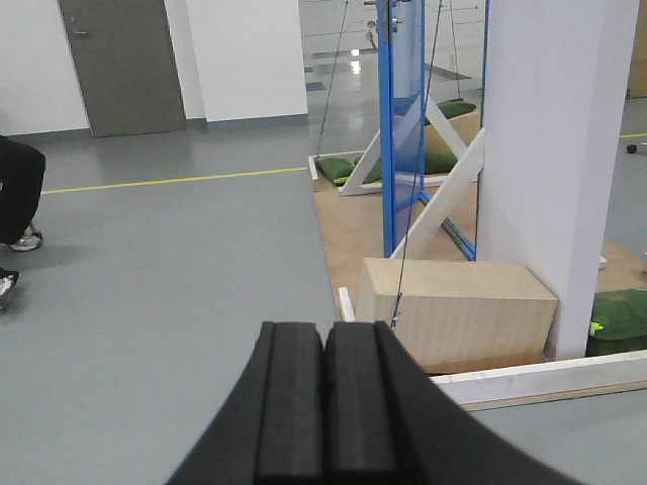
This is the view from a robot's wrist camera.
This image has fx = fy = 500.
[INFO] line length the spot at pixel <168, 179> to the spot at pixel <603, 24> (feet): 10.0
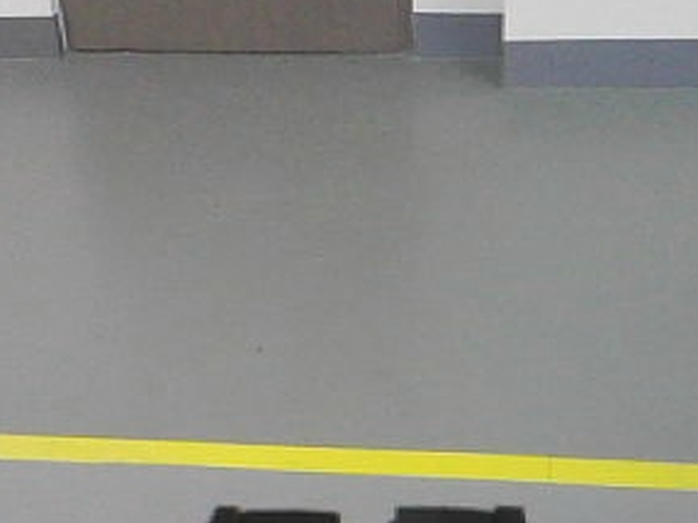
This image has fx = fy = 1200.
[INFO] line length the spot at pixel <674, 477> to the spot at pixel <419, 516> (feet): 4.7
